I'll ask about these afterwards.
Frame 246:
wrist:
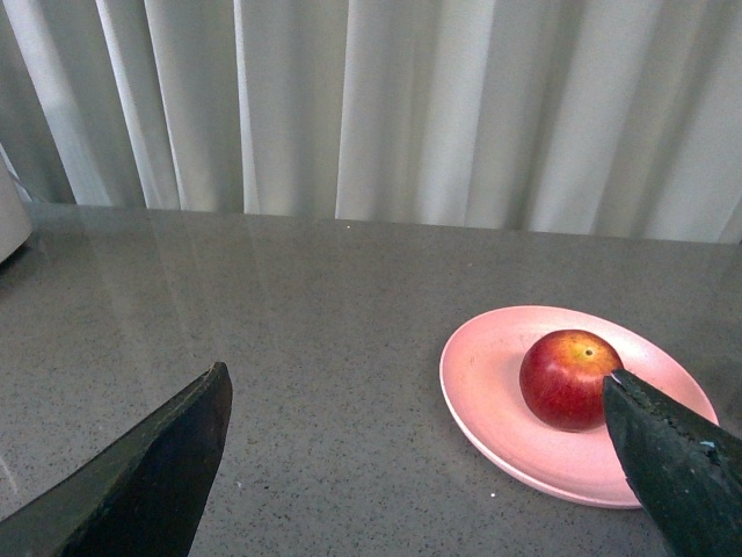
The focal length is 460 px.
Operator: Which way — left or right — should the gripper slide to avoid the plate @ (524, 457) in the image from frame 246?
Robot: Left.
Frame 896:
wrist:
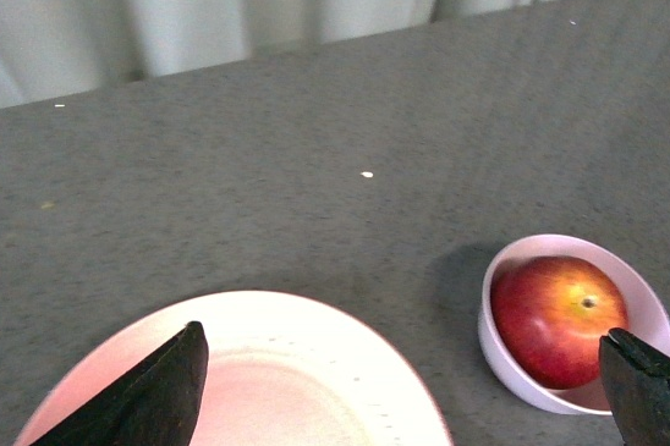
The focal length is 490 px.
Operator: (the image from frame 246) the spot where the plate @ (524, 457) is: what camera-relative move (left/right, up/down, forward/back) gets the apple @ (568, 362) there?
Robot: 3.1 centimetres left / 7.6 centimetres down / 0.7 centimetres forward.
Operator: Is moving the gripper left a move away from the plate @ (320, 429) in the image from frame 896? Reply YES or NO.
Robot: NO.
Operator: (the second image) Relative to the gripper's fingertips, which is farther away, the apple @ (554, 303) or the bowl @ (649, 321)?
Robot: The bowl.
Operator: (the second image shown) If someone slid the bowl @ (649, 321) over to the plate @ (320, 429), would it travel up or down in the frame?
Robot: Down.
